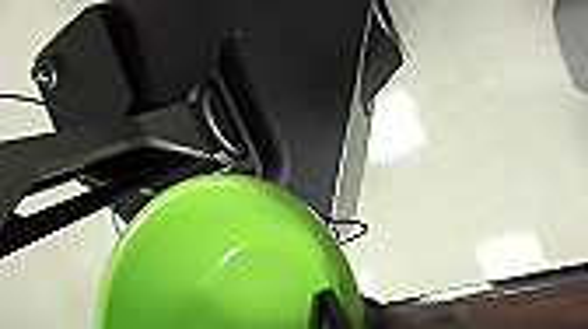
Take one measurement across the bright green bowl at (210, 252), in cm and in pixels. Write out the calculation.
Physical size ≈ 12.5 cm
Opposite edges: (113, 252), (341, 252)
Size in pixels = 341 − 113 = 228 px
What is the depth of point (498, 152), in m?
0.683
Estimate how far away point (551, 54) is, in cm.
61.6
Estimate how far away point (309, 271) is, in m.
0.179
